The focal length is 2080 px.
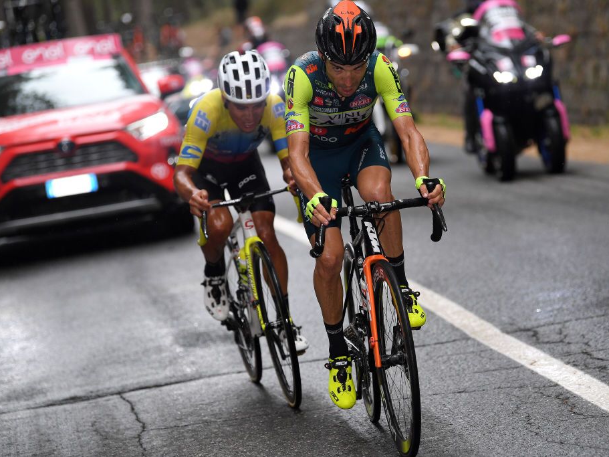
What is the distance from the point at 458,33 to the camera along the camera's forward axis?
24560 mm

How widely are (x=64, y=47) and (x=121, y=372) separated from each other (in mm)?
12065

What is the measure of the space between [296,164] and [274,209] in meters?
2.36

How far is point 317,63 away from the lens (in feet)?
33.2

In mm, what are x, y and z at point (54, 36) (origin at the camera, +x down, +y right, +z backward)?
(-3662, -4772, -39662)

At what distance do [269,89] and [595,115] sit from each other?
21.7 meters

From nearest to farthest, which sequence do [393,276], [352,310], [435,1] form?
[393,276] < [352,310] < [435,1]

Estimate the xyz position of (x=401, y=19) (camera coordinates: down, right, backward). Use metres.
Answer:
(-5.04, 2.34, -50.18)

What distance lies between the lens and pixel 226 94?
448 inches

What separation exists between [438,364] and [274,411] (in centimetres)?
114

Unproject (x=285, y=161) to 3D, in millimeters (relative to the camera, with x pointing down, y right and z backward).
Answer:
(-391, -110, -12164)

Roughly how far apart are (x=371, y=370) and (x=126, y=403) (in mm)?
2485

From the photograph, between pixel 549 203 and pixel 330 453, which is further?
pixel 549 203

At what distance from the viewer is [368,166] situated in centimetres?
1032

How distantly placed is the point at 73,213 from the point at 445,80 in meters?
25.0

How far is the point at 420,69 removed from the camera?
48.4 m

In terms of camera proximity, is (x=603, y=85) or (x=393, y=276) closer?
(x=393, y=276)

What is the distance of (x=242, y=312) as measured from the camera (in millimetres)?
12258

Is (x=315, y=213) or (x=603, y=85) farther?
(x=603, y=85)

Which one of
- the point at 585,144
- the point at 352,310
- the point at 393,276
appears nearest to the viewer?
the point at 393,276

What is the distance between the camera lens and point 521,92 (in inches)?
920

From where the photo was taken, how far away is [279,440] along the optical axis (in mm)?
9930

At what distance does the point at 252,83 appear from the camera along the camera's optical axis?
37.1 feet
